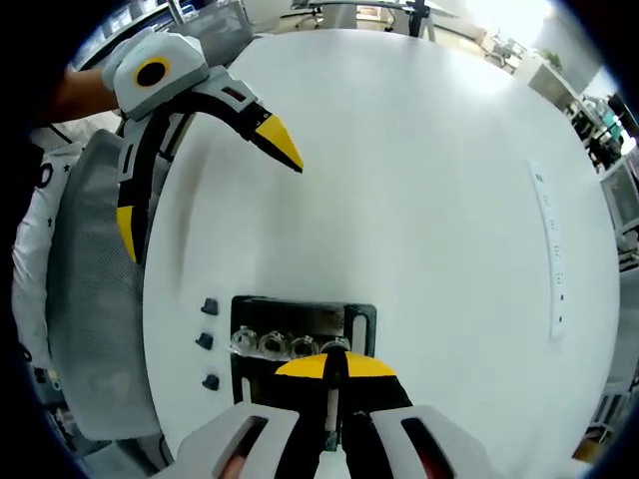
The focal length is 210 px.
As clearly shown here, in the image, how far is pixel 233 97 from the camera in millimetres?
122

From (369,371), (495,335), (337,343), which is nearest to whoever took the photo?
(369,371)

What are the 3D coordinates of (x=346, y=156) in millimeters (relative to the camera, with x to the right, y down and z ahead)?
(20, -111, 224)

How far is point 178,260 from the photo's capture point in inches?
8.16

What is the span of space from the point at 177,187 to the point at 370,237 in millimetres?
266

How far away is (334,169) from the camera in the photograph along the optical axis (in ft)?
0.724

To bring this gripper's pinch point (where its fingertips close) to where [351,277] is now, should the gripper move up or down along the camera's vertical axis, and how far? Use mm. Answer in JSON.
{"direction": "up", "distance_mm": 39}

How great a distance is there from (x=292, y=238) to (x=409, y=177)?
5.74 inches

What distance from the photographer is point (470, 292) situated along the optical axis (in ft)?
0.611

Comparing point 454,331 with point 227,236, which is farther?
point 227,236

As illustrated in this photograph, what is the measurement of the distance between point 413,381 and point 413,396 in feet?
0.061

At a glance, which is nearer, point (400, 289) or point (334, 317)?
point (334, 317)

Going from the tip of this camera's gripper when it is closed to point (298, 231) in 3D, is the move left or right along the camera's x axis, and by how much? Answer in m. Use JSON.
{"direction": "left", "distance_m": 0.035}

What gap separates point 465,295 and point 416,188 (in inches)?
5.05

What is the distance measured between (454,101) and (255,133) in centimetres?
34.2

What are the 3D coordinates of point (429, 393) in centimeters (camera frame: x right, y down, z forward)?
(10.4, 14.6, 16.7)

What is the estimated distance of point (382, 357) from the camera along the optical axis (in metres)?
0.179

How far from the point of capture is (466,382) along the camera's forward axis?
0.165 m

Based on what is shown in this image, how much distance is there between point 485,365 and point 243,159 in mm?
383

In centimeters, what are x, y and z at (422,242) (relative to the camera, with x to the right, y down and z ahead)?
(9.4, -1.0, 20.0)

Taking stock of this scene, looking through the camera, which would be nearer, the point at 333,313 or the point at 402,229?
the point at 333,313

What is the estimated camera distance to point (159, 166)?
229 mm

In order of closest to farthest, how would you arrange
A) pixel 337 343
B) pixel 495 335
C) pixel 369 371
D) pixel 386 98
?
pixel 369 371 → pixel 337 343 → pixel 495 335 → pixel 386 98

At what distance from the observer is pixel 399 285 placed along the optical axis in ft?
0.630

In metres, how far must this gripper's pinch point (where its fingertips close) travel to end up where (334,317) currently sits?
0.025

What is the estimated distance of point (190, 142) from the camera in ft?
0.812

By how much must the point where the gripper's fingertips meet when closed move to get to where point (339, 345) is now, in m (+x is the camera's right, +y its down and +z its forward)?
(0.003, 0.001, 0.009)
